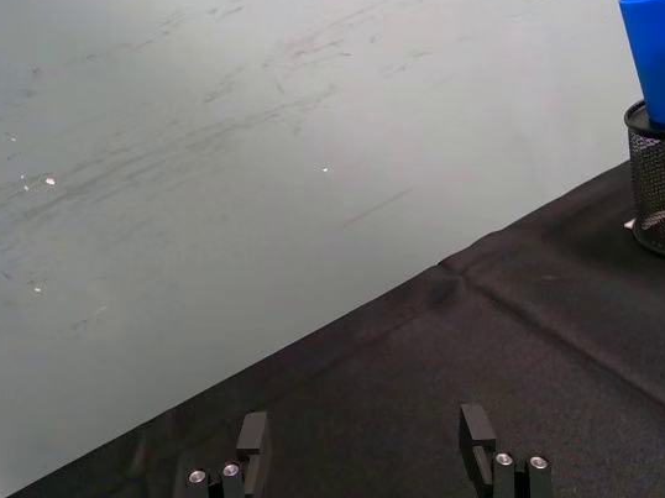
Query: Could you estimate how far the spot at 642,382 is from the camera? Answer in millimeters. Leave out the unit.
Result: 263
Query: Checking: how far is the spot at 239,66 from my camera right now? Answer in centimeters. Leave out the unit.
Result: 61.3
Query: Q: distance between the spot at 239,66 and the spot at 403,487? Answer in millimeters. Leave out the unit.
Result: 525
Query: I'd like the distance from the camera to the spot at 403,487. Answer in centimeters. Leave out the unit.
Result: 26.7
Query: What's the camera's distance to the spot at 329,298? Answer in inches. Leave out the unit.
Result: 30.1
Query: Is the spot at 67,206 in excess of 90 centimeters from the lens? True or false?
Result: false
